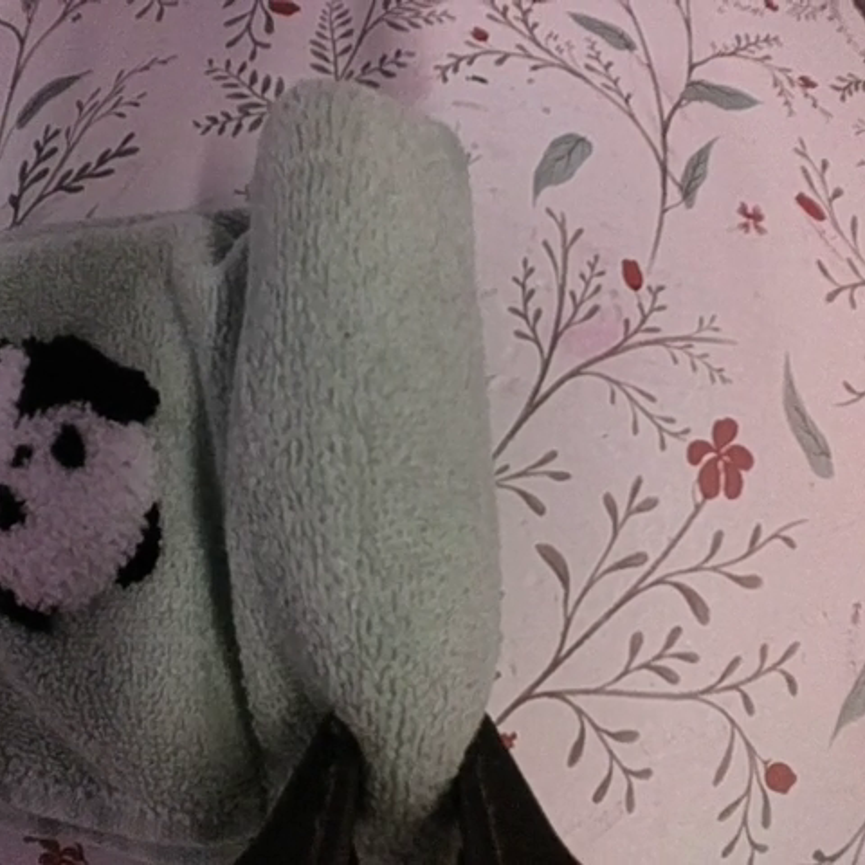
Which vertical direction in the frame moves the gripper away from the black-and-white panda motif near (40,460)?

down

For moving the black-and-white panda motif to the green towel near (36,667), state the direction in the image: up or down.

down

In the frame, is the black-and-white panda motif left or right of the gripper jaws?

left

Does the claw lie to the right of the green towel near (36,667) here? Return a boolean.

true

